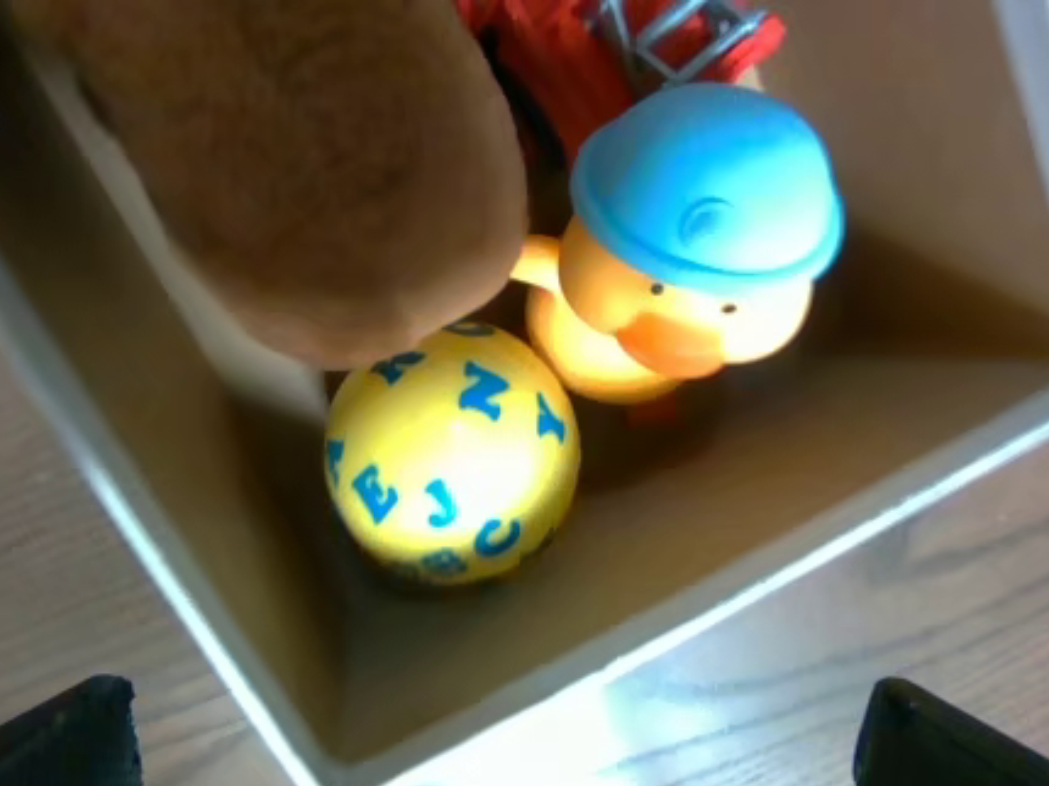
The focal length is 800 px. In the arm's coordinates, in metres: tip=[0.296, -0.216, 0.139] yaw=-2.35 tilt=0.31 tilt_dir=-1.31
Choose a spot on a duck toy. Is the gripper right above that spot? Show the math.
Duck toy: pixel (694, 252)
Spot straight below the gripper: (420, 519)
Error right in the picture: about 0.047 m
Error up in the picture: about 0.058 m
Picture right, in the arm's axes = (cos(yaw), sin(yaw)) = (cos(-2.35), sin(-2.35)) = (-0.703, -0.711)
Picture up, in the arm's axes = (-sin(yaw), cos(yaw)) = (0.711, -0.703)
Move = error right * picture right + error up * picture up = 0.047 * (-0.703, -0.711) + 0.058 * (0.711, -0.703) = (0.008, -0.074) m
Target = tip + move = (0.296, -0.216) + (0.008, -0.074) = (0.304, -0.290) m
Distance to move = sqrt(0.008^2 + (-0.074)^2) = 0.074 m
Lined up (within 0.02 m)? 0.074 >= 0.02, so no
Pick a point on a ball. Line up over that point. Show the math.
Ball: pixel (450, 440)
Spot straight below the gripper: (420, 519)
Error right in the picture: about 0.007 m
Error up in the picture: about 0.018 m
Picture right, in the arm's axes = (cos(yaw), sin(yaw)) = (cos(-2.35), sin(-2.35)) = (-0.703, -0.711)
Picture up, in the arm's axes = (-sin(yaw), cos(yaw)) = (0.711, -0.703)
Move = error right * picture right + error up * picture up = 0.007 * (-0.703, -0.711) + 0.018 * (0.711, -0.703) = (0.008, -0.018) m
Target = tip + move = (0.296, -0.216) + (0.008, -0.018) = (0.304, -0.234) m
Distance to move = sqrt(0.008^2 + (-0.018)^2) = 0.01970 m
Lined up to begin with (within 0.02 m)? 0.01970 < 0.02, so yes
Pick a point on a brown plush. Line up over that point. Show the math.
Brown plush: pixel (303, 113)
Spot straight below the gripper: (420, 519)
Error right in the picture: about -0.021 m
Error up in the picture: about 0.079 m
Picture right, in the arm's axes = (cos(yaw), sin(yaw)) = (cos(-2.35), sin(-2.35)) = (-0.703, -0.711)
Picture up, in the arm's axes = (-sin(yaw), cos(yaw)) = (0.711, -0.703)
Move = error right * picture right + error up * picture up = -0.021 * (-0.703, -0.711) + 0.079 * (0.711, -0.703) = (0.071, -0.041) m
Target = tip + move = (0.296, -0.216) + (0.071, -0.041) = (0.367, -0.257) m
Distance to move = sqrt(0.071^2 + (-0.041)^2) = 0.082 m
Lined up to begin with (within 0.02 m)? 0.082 >= 0.02, so no
